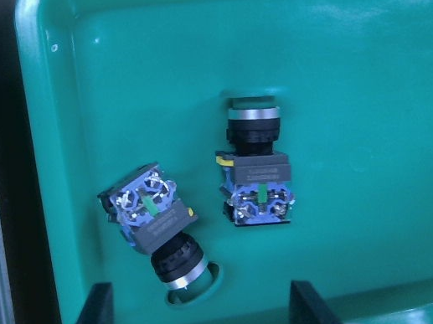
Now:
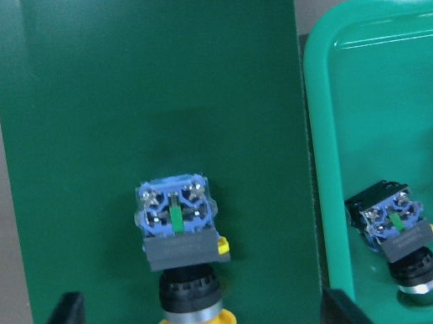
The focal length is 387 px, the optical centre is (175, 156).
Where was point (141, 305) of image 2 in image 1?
out of view
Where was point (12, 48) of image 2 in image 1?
out of view
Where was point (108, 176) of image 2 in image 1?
out of view
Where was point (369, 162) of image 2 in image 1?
[127, 146]
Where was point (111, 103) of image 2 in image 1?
out of view
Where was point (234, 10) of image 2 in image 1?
out of view
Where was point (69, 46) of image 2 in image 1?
out of view
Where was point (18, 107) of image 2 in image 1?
out of view
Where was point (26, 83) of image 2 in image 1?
out of view
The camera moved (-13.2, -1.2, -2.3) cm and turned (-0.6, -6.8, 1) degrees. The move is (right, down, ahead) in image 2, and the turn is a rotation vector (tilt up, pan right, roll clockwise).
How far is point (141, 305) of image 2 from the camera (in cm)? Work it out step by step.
Match in image 1: out of view, so can't triangulate
Depth ≈ 19.5 cm
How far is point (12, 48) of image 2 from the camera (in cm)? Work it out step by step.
Match in image 1: out of view, so can't triangulate
Depth ≈ 18.0 cm
